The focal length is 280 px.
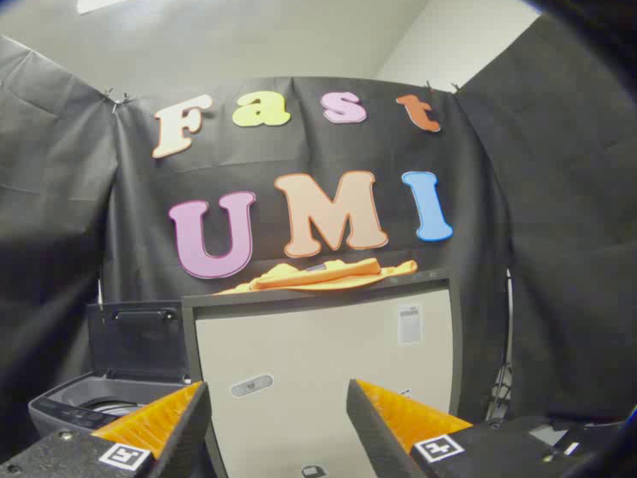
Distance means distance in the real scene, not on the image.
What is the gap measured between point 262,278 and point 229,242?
0.572 metres

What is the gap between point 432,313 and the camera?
14.16 inches

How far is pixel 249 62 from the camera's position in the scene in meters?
1.445

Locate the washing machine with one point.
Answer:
(102,404)

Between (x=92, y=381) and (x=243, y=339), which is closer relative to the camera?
(x=243, y=339)

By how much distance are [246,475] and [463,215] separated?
44.52 inches

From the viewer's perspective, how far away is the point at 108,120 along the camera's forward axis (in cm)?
89.4

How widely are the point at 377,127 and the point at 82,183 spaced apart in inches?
45.57

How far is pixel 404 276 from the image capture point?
364mm

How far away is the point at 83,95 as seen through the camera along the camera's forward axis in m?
0.726

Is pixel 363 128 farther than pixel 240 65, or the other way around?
pixel 240 65

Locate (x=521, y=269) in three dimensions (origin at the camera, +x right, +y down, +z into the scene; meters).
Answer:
(0.880, 0.112, 0.978)

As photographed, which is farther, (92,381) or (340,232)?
(340,232)

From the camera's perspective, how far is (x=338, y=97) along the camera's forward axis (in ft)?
3.613

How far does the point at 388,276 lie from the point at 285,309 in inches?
5.59

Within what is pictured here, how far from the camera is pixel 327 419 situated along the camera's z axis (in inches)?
12.06

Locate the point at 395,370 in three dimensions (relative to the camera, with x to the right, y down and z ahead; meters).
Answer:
(0.111, 0.199, 0.334)

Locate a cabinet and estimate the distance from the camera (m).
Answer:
(324, 396), 0.314 m

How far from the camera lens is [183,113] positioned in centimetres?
100.5
